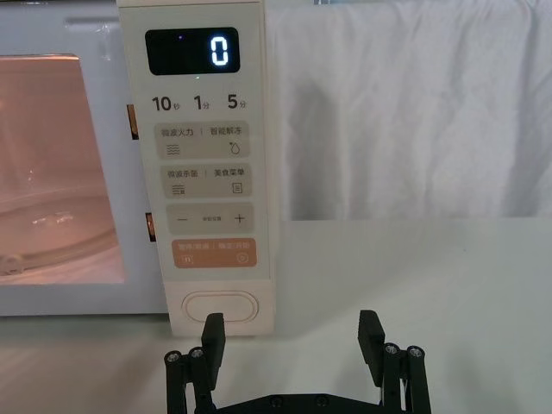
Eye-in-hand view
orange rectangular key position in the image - 216,252
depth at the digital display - 19.2 cm
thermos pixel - can't see any thermos
